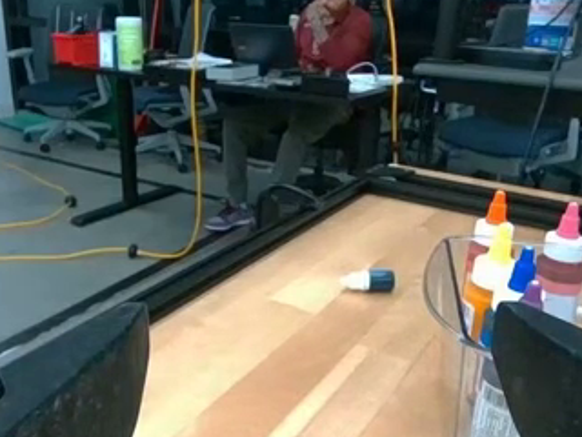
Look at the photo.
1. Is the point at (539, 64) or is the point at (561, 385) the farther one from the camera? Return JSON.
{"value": "point at (539, 64)"}
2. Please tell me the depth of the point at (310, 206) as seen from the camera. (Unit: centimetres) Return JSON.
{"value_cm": 71.2}
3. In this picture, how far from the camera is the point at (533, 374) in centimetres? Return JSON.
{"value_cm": 9.3}
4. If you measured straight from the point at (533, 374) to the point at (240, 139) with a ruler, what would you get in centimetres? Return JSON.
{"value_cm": 268.6}
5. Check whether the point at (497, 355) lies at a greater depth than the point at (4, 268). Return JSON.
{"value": false}
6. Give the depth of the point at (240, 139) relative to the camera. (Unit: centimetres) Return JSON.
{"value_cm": 273.6}
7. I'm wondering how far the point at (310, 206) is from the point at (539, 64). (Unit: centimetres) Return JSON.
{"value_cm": 66.8}
